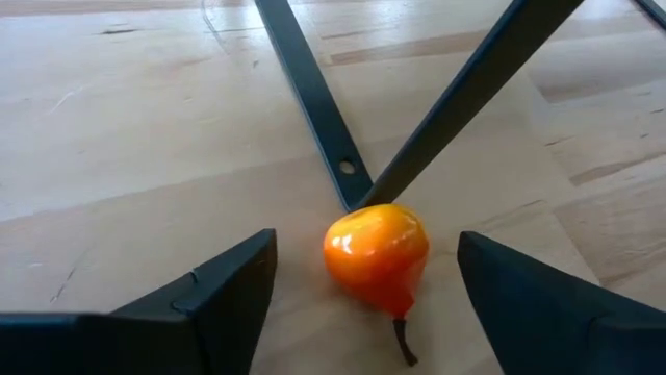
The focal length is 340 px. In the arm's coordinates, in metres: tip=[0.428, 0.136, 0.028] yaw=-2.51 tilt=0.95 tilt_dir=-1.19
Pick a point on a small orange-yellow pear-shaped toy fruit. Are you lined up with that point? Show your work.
Small orange-yellow pear-shaped toy fruit: pixel (376, 241)
Going straight down, the gripper lands at: (366, 249)
Offset right in the picture ≈ -0.004 m
Offset up in the picture ≈ -0.003 m
Picture right, in the arm's axes = (cos(yaw), sin(yaw)) = (cos(-2.51), sin(-2.51)) = (-0.807, -0.590)
Picture up, in the arm's axes = (-sin(yaw), cos(yaw)) = (0.590, -0.807)
Move = offset right × picture right + offset up × picture up = -0.004 × (-0.807, -0.590) + (-0.003) × (0.590, -0.807) = (0.001, 0.005) m
New position = tip + move = (0.428, 0.136) + (0.001, 0.005) = (0.429, 0.141) m
Length of the move = √(0.001² + 0.005²) = 0.005 m
Lined up (within 0.02 m)? 0.005 < 0.02, so yes
